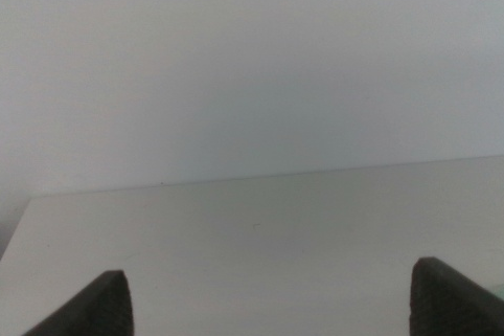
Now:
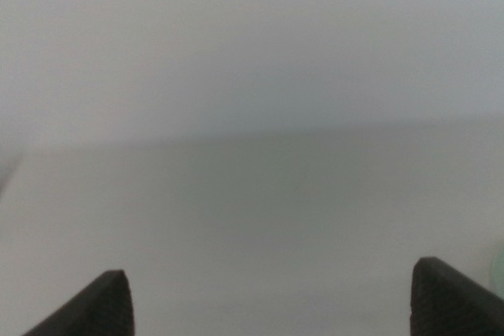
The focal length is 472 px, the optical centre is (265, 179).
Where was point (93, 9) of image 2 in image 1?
[98, 68]
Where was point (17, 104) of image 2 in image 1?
[25, 154]
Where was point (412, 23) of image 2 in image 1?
[398, 75]
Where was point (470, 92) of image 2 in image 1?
[455, 137]
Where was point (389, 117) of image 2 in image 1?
[379, 161]
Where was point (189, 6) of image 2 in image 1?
[189, 64]
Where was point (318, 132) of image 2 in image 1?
[311, 176]
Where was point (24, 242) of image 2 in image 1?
[33, 293]
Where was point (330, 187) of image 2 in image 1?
[323, 234]
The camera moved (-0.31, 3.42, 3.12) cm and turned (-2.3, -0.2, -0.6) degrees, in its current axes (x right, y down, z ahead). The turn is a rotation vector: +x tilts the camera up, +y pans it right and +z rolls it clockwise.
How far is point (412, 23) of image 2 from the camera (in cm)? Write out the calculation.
Same point in image 1: (398, 75)
Lens distortion: small
With the camera's turn undone = (398, 75) rotated by (2.3, 0.2, 0.6) degrees = (402, 56)
Parallax in y = 56 - 23 = 33 px
Pixels from centre = 56 - 179 = -123 px
Depth = (focal length * move down - pixels from centre * move ahead) / parallax = (472 * 3.42 - (-123) * 3.12) / 33 = (1614.24 - (-383.76)) / 33 = 1998 / 33 = 60.5 cm
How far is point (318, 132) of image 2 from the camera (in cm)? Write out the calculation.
Same point in image 1: (311, 176)
Lens distortion: small
With the camera's turn undone = (311, 176) rotated by (2.3, 0.2, 0.6) degrees = (313, 158)
Parallax in y = 158 - 132 = 26 px
Pixels from centre = 158 - 179 = -21 px
Depth = (focal length * move down - pixels from centre * move ahead) / parallax = (472 * 3.42 - (-21) * 3.12) / 26 = (1614.24 - (-65.52)) / 26 = 1679.76 / 26 = 64.6 cm
